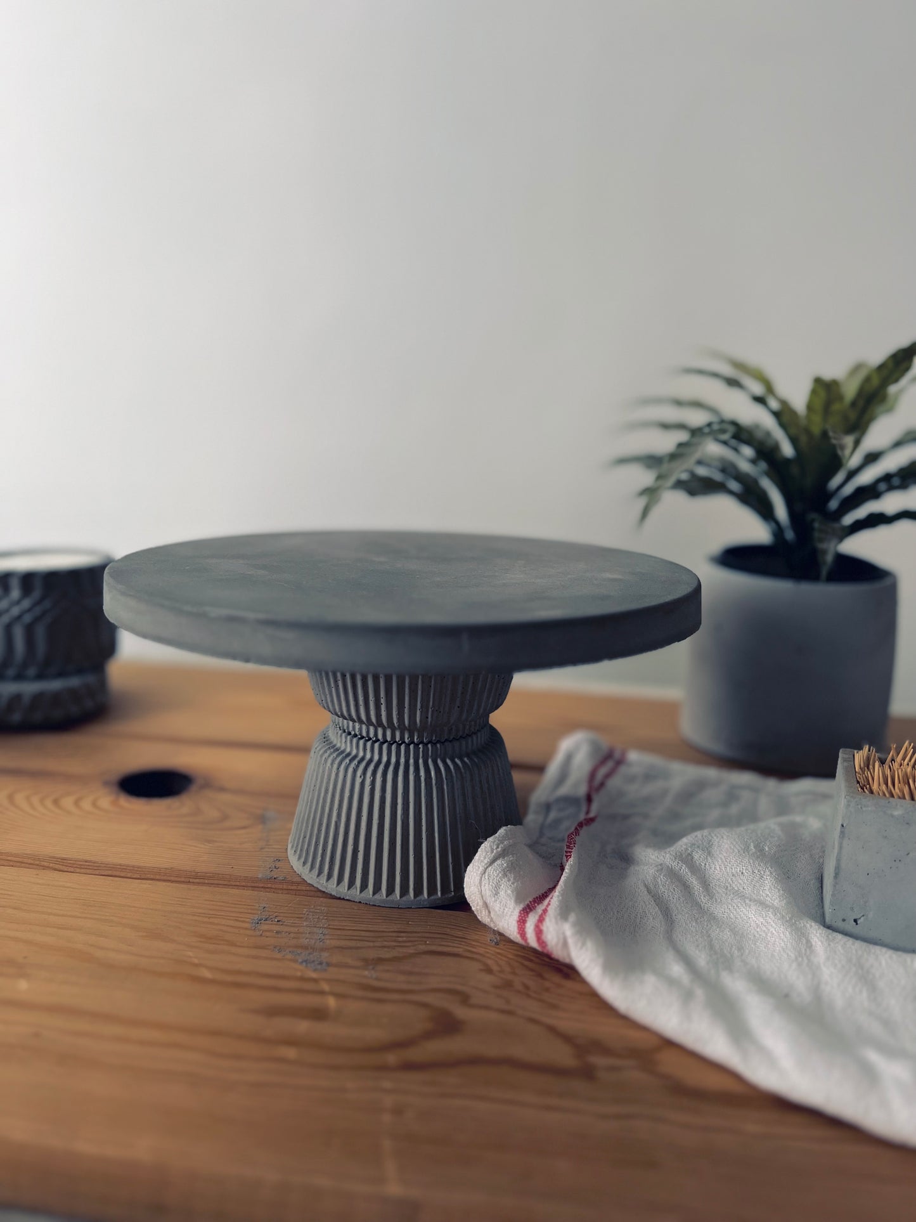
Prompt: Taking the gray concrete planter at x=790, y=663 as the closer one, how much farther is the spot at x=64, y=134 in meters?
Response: 0.146 m

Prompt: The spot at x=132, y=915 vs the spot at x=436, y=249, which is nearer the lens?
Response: The spot at x=132, y=915

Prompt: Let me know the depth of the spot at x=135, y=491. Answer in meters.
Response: 0.951 m

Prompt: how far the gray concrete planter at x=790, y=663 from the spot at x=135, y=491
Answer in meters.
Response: 0.449 m

